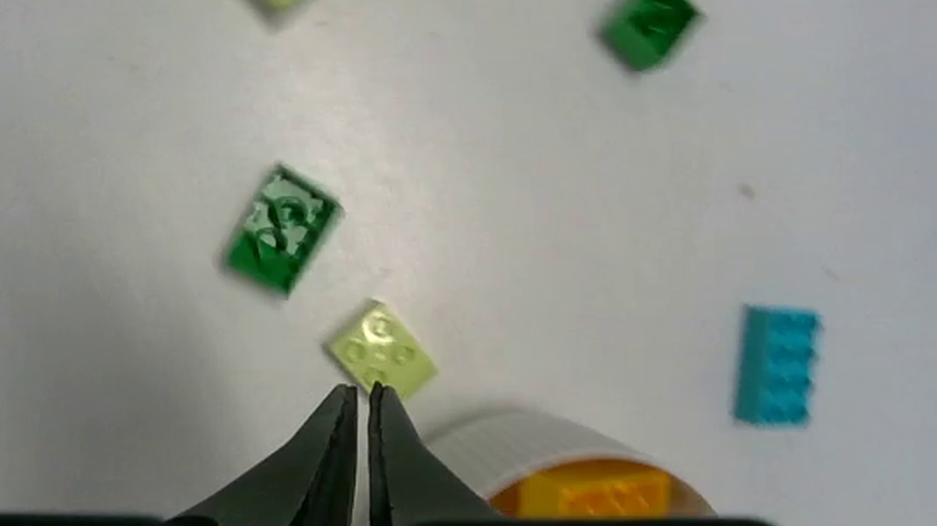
After mirroring the image top-to-bottom, which would appear higher, the orange brick seen at (590, 495) or the lime brick seen at (382, 348)?
A. the orange brick B. the lime brick
A
From the camera's view, the space between the cyan brick seen at (779, 365) and the orange brick seen at (590, 495) lies on which side of the cyan brick seen at (779, 365), right or left?
A. left B. right
A
If the box drawn around the lime brick seen at (382, 348) is expanded until it covers the orange brick seen at (590, 495) too, which vertical edge of the box stays where it was, the right or left one?
A. left B. right
A
Suppose the cyan brick seen at (779, 365) is centered in the frame; which way should the camera turn to center the lime brick seen at (382, 348) instead, right or left?
A. right B. left
B
